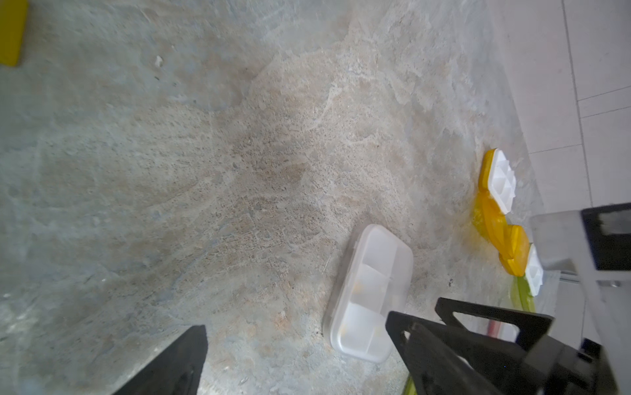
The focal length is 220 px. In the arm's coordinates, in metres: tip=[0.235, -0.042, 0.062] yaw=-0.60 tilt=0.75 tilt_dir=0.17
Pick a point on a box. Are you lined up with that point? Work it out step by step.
Box: pixel (369, 294)
Where the gripper would land if lowered straight down: (260, 296)
Offset right in the image ≈ 0.097 m
Offset up in the image ≈ -0.016 m
Image right, in the arm's axes = (cos(yaw), sin(yaw)) = (cos(-0.60), sin(-0.60)) = (0.825, -0.565)
Image up, in the arm's axes = (-sin(yaw), cos(yaw)) = (0.565, 0.825)
Move = offset right × image right + offset up × image up = 0.097 × (0.825, -0.565) + (-0.016) × (0.565, 0.825) = (0.071, -0.068) m
New position = tip + move = (0.235, -0.042) + (0.071, -0.068) = (0.306, -0.110) m
Length of the move = √(0.071² + (-0.068)²) = 0.098 m
Lined up (within 0.02 m)? 0.098 ≥ 0.02, so no
